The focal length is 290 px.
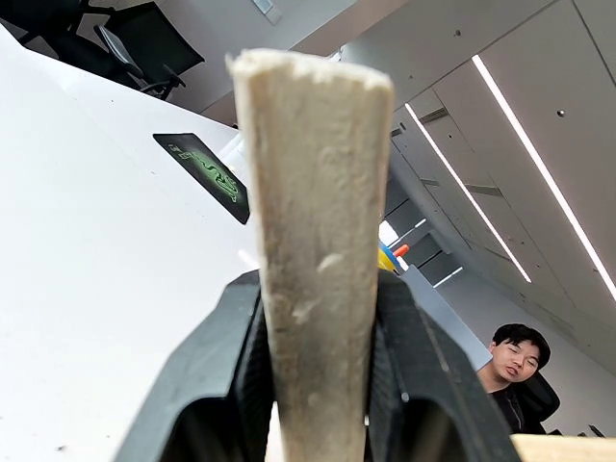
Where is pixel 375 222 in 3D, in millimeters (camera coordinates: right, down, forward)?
(12, -6, 57)

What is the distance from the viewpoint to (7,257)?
7.62 inches

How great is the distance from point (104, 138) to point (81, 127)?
32 mm

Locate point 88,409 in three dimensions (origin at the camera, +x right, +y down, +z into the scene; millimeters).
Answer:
(-136, 95, 175)

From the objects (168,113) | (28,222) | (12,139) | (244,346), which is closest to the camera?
(244,346)

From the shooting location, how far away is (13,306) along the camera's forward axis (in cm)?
17.8

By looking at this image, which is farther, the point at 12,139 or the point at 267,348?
the point at 12,139

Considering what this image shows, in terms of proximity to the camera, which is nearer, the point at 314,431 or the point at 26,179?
the point at 314,431

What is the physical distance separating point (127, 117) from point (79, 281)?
407 millimetres

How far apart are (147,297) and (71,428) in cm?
12.6

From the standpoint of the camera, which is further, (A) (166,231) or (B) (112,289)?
(A) (166,231)

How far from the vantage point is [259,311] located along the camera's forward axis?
6.8 cm

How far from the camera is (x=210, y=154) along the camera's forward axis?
77.5 centimetres

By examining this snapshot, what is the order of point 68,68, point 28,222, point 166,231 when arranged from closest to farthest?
point 28,222, point 166,231, point 68,68

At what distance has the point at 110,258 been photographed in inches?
10.53

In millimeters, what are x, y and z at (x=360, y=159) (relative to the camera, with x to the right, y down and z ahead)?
(8, -17, 52)

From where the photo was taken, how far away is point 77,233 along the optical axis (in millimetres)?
256

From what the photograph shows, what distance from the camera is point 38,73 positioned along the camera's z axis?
0.370 metres

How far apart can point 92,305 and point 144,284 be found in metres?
0.059

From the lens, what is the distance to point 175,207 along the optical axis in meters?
0.433

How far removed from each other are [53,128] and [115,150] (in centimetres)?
8.3

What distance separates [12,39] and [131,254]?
354 mm

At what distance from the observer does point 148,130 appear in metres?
0.547
